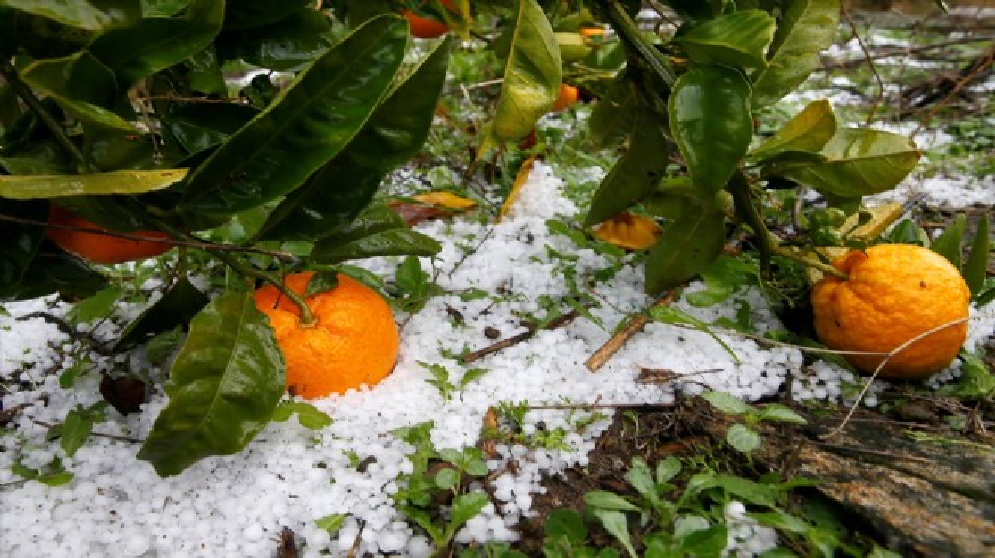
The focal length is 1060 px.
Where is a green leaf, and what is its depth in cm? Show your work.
Location: (300, 124)
Edge pixels: (183, 211), (406, 30)
Size in the image = sqrt((406 - 183)^2 + (211 - 30)^2) = 287 px
Real size: about 10.6 cm
Depth = focal length * real size / size in the image = 1060 * 10.6 / 287 = 39.1 cm
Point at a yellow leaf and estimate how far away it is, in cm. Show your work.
Location: (516, 187)
Edge pixels: (495, 223), (532, 156)
Size in the image = sqrt((532 - 495)^2 + (223 - 156)^2) = 77 px
Real size: about 5.1 cm
Depth = focal length * real size / size in the image = 1060 * 5.1 / 77 = 70.2 cm
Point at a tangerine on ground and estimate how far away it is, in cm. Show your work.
Location: (893, 309)
Edge pixels: (811, 300), (967, 315)
Size in the image = sqrt((967 - 811)^2 + (315 - 300)^2) = 157 px
Real size: about 7.0 cm
Depth = focal length * real size / size in the image = 1060 * 7.0 / 157 = 47.3 cm
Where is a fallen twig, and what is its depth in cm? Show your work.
Location: (624, 335)
Edge pixels: (588, 368), (673, 290)
Size in the image = sqrt((673 - 588)^2 + (368 - 290)^2) = 115 px
Real size: about 5.6 cm
Depth = focal length * real size / size in the image = 1060 * 5.6 / 115 = 51.6 cm
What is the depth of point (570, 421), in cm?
47.1
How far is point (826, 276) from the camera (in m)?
0.503
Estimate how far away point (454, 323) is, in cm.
54.5
